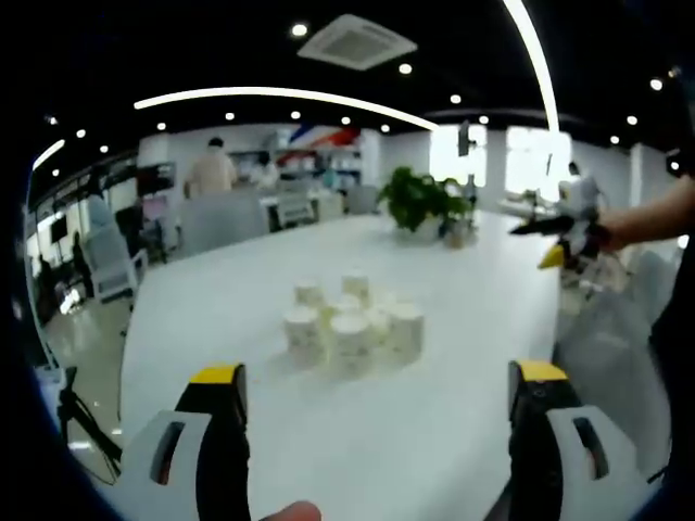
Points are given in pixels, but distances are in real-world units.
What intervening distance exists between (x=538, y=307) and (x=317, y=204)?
9.837 feet

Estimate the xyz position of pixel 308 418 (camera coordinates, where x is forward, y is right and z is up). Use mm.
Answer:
(240, -80, -191)

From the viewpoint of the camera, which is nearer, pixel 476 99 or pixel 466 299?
pixel 466 299

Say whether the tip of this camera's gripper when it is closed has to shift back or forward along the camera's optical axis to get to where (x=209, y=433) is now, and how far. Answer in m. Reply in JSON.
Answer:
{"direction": "back", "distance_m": 0.075}

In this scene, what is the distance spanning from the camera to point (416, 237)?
0.959m

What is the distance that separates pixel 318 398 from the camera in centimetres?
27.2

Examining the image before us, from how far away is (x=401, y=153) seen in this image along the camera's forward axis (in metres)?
6.039

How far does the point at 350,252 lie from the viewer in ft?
2.711

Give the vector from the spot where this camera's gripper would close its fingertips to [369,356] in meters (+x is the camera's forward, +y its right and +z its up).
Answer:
(0.193, -0.001, -0.078)

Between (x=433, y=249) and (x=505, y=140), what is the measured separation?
5.268 meters

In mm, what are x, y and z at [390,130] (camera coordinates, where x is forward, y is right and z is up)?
(6089, 548, 4104)

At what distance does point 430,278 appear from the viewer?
622mm

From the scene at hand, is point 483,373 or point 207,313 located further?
point 207,313

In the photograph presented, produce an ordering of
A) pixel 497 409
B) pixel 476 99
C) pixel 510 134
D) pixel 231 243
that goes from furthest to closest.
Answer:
pixel 510 134 → pixel 476 99 → pixel 231 243 → pixel 497 409

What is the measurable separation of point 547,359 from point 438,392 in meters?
0.221

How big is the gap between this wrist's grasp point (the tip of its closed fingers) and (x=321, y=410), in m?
0.197

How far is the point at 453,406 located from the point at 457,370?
7.0 centimetres

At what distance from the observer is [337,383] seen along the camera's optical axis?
29.9 cm

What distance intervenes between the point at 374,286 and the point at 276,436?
1.400ft

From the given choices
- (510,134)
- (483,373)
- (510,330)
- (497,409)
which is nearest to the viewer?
(497,409)

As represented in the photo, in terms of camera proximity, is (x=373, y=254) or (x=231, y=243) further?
(x=231, y=243)

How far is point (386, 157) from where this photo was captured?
6.410m

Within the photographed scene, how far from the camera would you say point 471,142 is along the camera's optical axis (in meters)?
2.003

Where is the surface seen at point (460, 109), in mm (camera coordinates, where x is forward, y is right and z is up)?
(3886, 1920, 3426)

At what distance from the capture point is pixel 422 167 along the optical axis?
5.750m

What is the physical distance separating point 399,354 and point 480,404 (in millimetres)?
149

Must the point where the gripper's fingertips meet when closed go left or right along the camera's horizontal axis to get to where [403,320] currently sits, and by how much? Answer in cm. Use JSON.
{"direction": "right", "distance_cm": 4.6}
